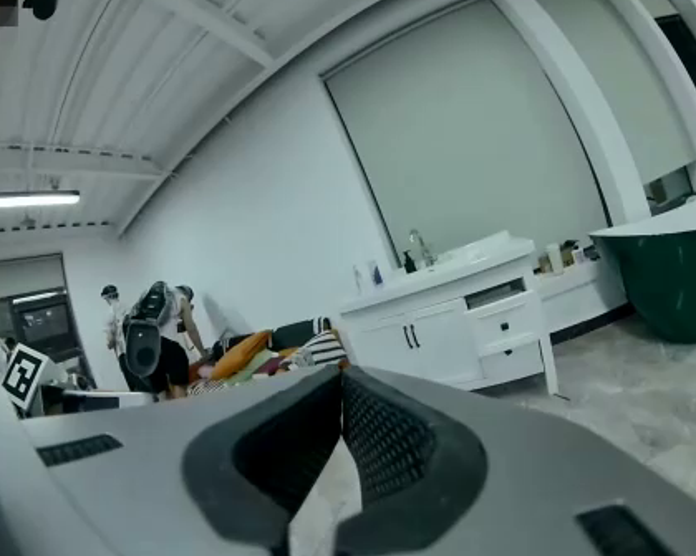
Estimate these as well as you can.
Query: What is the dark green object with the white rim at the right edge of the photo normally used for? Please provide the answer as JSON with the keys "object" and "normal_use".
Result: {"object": "bathtub", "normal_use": "bathing"}
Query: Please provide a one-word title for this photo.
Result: Workspace
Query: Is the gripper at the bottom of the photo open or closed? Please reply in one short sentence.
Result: The gripper appears to be closed or nearly closed, as its fingers meet at their tips.
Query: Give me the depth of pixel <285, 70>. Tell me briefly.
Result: Roughly 5.6 feet from the viewpoint.
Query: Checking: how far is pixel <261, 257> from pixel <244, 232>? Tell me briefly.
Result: Looks like 1.0 feet.
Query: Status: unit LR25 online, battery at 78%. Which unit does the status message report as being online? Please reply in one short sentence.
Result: The unit reported as online is LR25.
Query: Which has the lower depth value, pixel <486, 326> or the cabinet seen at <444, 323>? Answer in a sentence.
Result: Pixel <486, 326> is in front.
